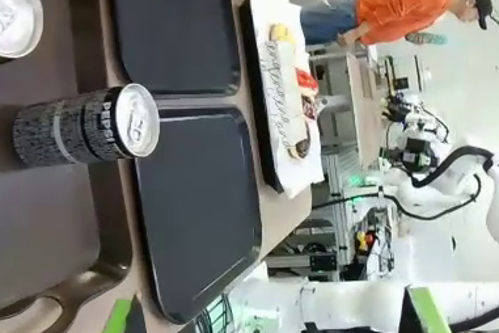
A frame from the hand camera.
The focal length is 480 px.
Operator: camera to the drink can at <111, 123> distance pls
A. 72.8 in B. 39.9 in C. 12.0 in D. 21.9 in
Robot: C
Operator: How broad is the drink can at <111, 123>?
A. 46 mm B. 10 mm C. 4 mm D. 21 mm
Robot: A
